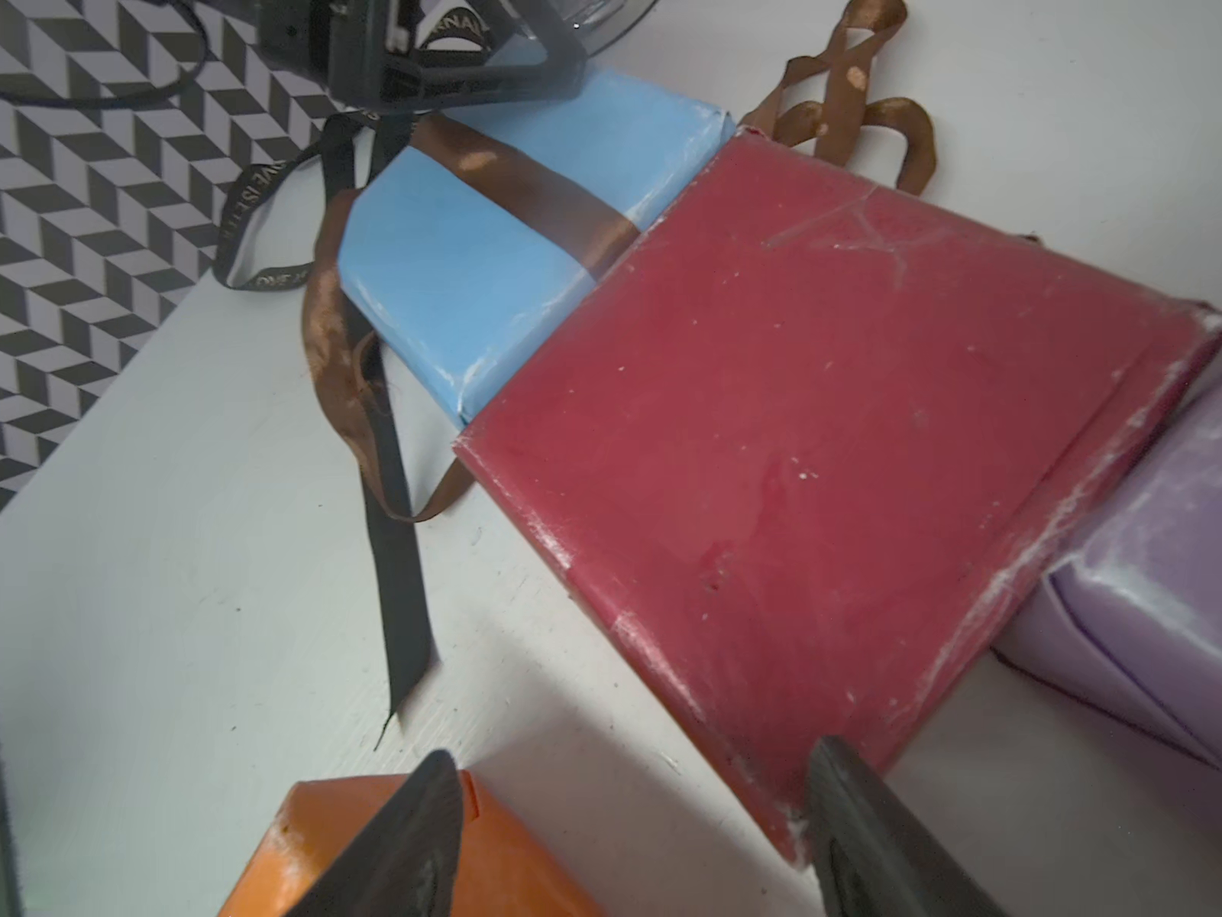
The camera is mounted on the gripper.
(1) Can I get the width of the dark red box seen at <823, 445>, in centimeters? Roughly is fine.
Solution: Around 13 centimeters.
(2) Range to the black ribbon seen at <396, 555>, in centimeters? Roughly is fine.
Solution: Around 25 centimeters.
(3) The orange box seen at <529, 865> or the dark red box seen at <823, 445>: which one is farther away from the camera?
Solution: The orange box.
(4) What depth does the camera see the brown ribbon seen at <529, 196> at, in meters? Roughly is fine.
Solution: Around 0.19 meters.
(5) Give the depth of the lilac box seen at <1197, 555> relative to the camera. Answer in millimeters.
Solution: Around 90 millimeters.
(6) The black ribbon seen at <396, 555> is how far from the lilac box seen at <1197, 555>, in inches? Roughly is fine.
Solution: Around 10 inches.
